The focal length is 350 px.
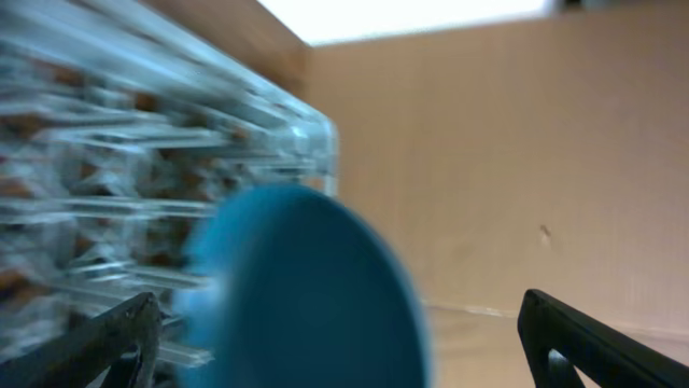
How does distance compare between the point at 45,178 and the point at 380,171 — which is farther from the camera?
the point at 380,171

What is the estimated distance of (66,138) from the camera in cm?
22.9

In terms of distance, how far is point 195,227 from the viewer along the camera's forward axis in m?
0.328

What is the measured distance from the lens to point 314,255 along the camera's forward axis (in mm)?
245

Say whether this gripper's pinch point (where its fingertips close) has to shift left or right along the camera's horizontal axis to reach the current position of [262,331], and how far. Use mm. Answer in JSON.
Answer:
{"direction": "left", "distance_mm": 60}

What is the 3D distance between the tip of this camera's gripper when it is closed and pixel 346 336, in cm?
14.4

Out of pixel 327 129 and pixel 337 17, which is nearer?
pixel 327 129

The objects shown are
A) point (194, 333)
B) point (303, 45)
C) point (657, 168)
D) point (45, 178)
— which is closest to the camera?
point (45, 178)

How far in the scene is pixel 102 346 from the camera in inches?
2.77

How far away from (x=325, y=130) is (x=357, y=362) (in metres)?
0.290

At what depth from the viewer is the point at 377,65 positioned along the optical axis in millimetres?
556

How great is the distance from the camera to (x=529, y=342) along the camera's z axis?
0.293 ft

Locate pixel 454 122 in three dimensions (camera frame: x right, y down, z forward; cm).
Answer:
(16.7, -10.2, 51.2)

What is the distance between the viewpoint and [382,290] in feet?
0.673

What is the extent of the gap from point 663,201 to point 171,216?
0.552 m

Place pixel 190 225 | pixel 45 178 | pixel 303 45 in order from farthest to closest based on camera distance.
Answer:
pixel 303 45, pixel 190 225, pixel 45 178

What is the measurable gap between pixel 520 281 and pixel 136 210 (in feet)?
1.533

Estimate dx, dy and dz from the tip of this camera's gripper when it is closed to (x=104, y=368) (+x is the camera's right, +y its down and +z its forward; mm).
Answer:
(-49, 2, -23)

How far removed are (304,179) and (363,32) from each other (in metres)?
0.250

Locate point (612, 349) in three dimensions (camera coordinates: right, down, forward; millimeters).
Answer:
(50, 29, 64)

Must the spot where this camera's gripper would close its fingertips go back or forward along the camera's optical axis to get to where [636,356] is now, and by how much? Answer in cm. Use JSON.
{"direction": "back", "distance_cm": 3.4}

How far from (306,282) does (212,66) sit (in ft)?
0.560

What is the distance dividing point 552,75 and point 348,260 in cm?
41.7

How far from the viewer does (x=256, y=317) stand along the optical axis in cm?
27.1

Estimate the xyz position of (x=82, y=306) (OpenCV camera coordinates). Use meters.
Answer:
(-0.181, 0.080, 0.242)

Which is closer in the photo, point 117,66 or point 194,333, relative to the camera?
point 117,66

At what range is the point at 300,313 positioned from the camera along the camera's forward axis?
0.831ft
